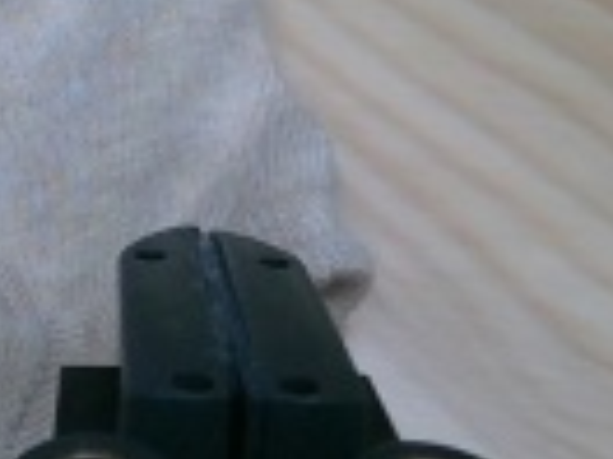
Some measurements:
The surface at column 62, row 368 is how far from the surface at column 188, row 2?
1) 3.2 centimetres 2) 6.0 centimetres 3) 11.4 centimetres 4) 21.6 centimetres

2) 6.0 centimetres

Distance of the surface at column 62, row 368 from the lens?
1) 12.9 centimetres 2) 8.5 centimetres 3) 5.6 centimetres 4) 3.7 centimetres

2) 8.5 centimetres

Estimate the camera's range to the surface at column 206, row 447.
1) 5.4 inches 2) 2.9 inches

2) 2.9 inches

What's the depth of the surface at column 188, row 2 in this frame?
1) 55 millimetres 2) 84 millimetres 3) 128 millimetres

3) 128 millimetres

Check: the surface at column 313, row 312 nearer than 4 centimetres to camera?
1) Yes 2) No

2) No

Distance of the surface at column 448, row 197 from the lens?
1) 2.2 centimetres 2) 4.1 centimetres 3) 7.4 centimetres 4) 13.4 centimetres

4) 13.4 centimetres

